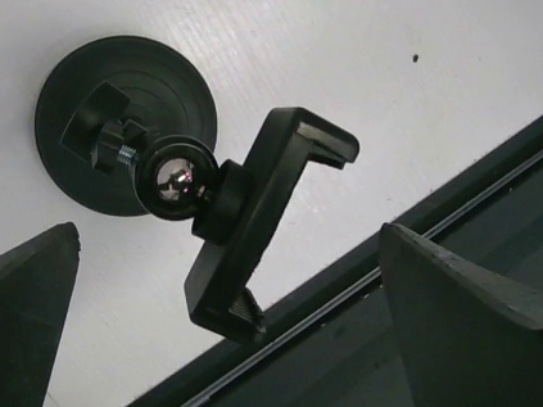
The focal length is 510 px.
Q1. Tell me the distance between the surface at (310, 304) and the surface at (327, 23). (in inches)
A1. 8.0

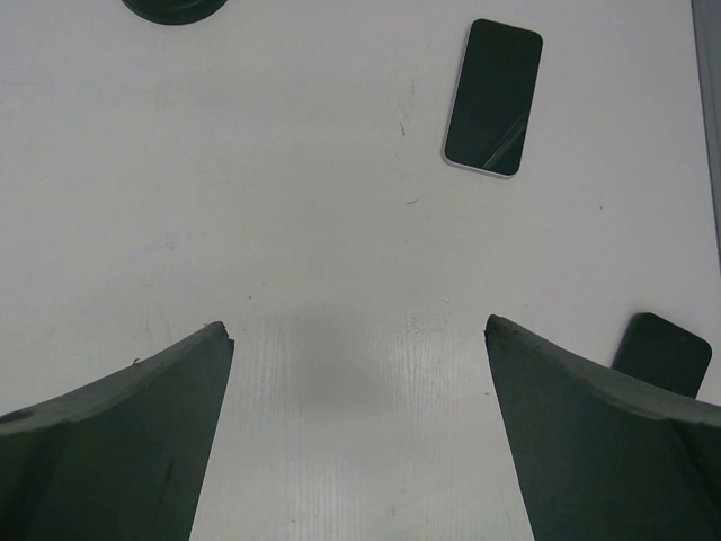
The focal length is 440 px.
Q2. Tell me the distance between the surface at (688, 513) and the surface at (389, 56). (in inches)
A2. 16.4

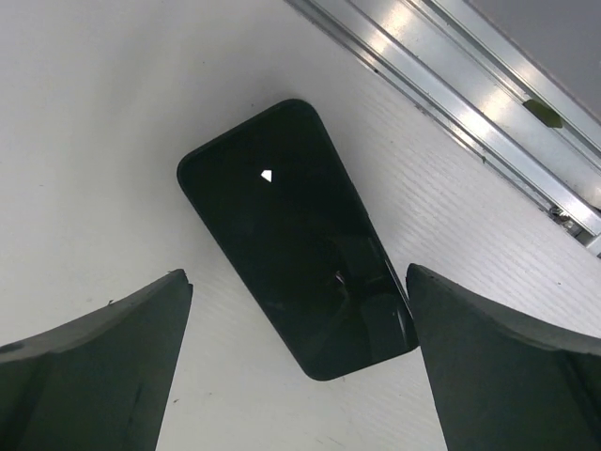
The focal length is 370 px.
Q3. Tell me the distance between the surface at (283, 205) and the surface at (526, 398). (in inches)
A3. 4.7

